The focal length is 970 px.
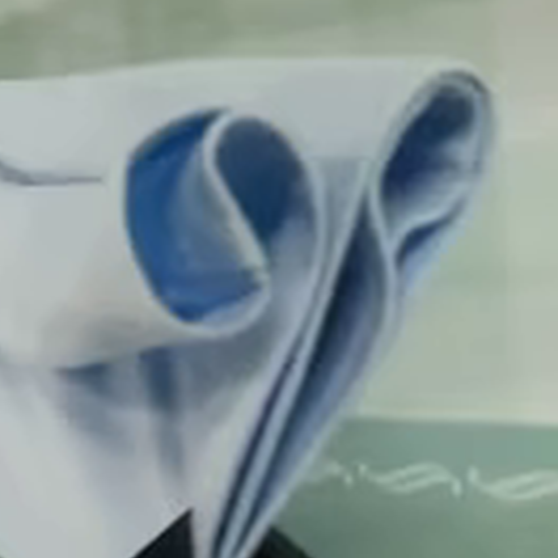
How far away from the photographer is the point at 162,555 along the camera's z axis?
0.530 feet

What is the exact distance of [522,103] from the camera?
0.262 m

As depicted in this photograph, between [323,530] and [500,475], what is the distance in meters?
0.063

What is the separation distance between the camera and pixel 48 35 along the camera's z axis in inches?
13.11

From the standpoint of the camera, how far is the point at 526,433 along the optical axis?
10.88 inches

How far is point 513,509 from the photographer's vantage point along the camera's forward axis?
0.281 meters

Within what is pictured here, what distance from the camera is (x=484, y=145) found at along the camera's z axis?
27.0 cm

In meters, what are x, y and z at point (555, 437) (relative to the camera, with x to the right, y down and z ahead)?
(0.077, 0.044, 0.272)

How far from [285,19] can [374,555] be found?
0.545 feet

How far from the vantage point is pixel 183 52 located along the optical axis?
308 millimetres

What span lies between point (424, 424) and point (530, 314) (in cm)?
4.6

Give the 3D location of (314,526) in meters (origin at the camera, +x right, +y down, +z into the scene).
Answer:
(0.012, 0.080, 0.312)

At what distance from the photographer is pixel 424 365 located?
287mm

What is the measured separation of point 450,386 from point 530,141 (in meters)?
0.072

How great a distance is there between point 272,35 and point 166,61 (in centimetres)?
3.8

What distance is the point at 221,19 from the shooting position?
30.0cm

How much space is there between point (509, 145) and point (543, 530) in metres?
0.108

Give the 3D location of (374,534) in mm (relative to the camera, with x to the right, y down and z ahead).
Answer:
(30, 80, 303)
